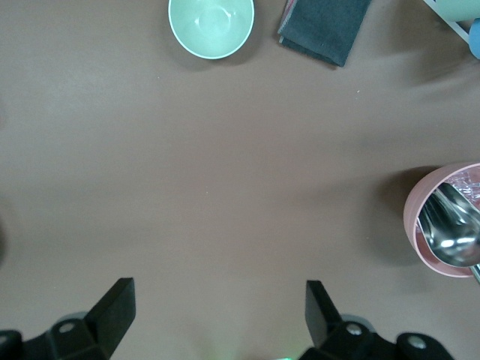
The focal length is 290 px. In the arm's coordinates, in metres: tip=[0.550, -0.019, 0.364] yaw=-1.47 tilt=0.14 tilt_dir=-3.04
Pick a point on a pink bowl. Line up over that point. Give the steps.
Pink bowl: at (445, 174)
Where the gripper would land: (233, 164)
Error right in the image ~ 0.331 m
Error up in the image ~ -0.006 m
Image right, in the arm's axes = (cos(yaw), sin(yaw)) = (cos(-1.47), sin(-1.47)) = (0.101, -0.995)
Image up, in the arm's axes = (-sin(yaw), cos(yaw)) = (0.995, 0.101)
Move = error right * image right + error up * image up = 0.331 * (0.101, -0.995) + (-0.006) * (0.995, 0.101) = (0.027, -0.330) m
Target = tip + move = (0.550, -0.019) + (0.027, -0.330) = (0.577, -0.349) m
Distance to move = sqrt(0.027**2 + (-0.330)**2) = 0.331 m
Lined up already (within 0.02 m)? 0.331 >= 0.02, so no
